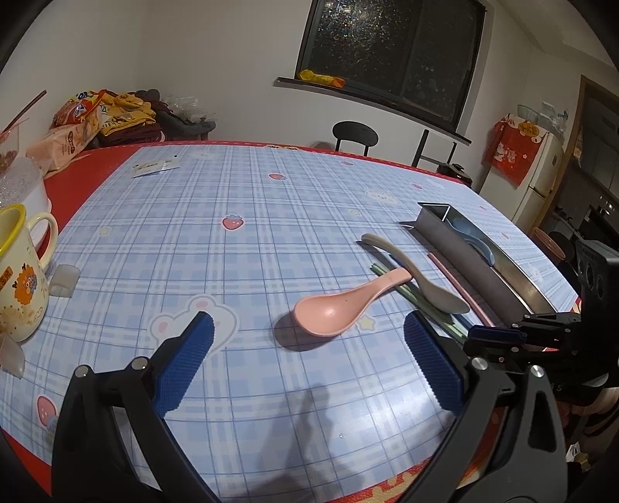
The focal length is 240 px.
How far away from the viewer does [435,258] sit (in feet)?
0.927

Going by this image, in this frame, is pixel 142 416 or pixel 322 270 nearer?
pixel 142 416

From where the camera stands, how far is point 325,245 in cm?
26.3

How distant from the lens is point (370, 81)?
1.200 metres

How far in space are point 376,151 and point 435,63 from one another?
0.908m

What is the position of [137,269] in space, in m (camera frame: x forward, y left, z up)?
(0.175, 0.156, -0.019)

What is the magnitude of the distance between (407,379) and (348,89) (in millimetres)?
1462

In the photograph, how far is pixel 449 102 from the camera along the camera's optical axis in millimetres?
1397

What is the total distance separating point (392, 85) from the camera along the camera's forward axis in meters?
1.242

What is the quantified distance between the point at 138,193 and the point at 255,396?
0.307m

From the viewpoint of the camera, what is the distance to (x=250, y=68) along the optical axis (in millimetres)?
922

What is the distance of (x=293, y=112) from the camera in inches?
44.67

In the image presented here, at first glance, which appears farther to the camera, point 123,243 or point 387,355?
point 123,243

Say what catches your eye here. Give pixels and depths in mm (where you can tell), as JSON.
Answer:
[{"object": "pink spoon", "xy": [339, 309], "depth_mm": 180}, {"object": "yellow-rimmed mug", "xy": [19, 271]}, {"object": "black chair", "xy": [353, 134], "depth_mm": 1123}, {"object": "white bowl", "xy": [27, 193]}, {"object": "beige spoon", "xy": [417, 279], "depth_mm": 224}]

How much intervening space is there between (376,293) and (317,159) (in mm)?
401

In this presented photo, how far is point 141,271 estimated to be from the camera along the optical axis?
0.176 meters

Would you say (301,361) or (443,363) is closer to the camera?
(443,363)

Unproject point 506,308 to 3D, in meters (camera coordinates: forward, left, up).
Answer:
(0.209, -0.238, -0.073)
